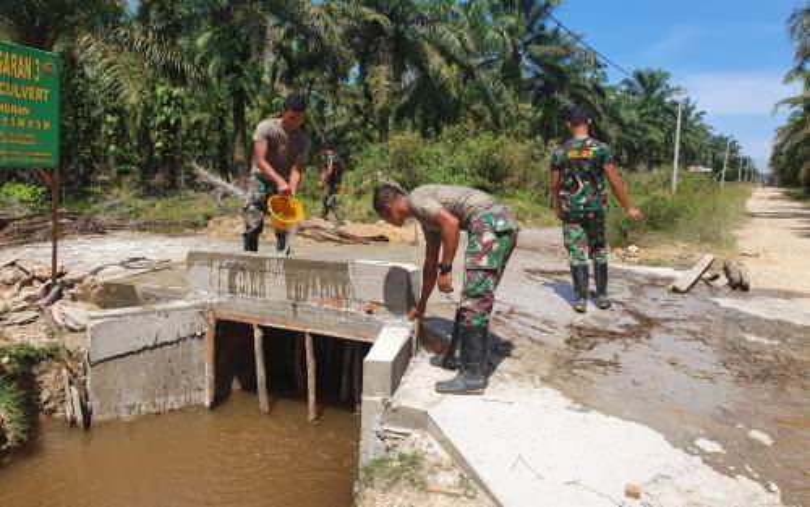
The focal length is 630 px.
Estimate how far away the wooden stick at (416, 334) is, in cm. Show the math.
Edges: (416, 317), (416, 355)
Actual size ≈ 29.6 cm
Size in the image = 355 − 317 = 38 px
Depth = focal length × actual size / size in the image = 630 × 29.6 / 38 = 490.7 cm
